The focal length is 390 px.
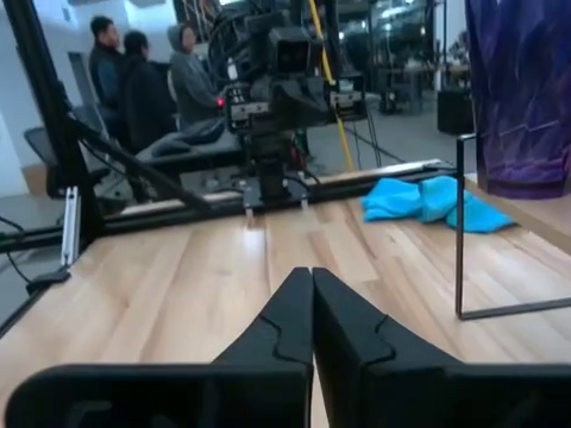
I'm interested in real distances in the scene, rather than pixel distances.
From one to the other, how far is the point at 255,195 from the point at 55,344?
0.442 meters

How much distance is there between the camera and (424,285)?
445 millimetres

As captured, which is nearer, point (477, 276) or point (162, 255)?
point (477, 276)

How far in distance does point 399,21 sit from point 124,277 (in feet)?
13.964

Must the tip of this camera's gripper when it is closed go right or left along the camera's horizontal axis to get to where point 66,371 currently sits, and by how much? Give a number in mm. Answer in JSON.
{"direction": "left", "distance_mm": 28}

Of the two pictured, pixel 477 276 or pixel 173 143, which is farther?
pixel 173 143

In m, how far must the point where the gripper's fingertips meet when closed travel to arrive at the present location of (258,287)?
0.395

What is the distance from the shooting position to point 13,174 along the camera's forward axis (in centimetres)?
352.2

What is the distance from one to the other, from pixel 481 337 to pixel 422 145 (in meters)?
2.928

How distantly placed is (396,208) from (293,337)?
611mm

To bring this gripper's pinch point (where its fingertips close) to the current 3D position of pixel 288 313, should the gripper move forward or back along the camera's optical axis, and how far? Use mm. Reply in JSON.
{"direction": "back", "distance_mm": 33}

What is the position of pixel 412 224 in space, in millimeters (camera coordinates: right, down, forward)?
(199, 16, 611)

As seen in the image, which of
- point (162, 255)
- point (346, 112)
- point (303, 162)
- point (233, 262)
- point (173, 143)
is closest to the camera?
point (346, 112)

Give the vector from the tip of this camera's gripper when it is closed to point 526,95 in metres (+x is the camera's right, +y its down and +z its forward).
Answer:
(0.142, -0.094, 0.134)

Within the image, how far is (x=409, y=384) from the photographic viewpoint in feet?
0.165

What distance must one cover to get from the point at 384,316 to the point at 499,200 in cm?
24.7

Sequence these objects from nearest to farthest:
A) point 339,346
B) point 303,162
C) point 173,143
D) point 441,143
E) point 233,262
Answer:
point 339,346, point 233,262, point 303,162, point 173,143, point 441,143

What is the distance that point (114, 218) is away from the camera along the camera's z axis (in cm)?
77.4

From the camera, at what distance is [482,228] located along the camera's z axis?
0.552m

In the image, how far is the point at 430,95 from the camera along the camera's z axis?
415.1cm

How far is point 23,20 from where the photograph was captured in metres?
0.606

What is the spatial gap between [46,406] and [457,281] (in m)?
0.391

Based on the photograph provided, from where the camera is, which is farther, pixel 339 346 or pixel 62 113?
pixel 62 113

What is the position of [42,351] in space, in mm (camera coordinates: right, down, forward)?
(-274, 155, 425)

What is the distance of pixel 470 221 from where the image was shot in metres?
0.560

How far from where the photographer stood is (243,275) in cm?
52.8

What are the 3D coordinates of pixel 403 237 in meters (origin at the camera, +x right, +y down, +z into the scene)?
(0.174, 0.034, 0.570)
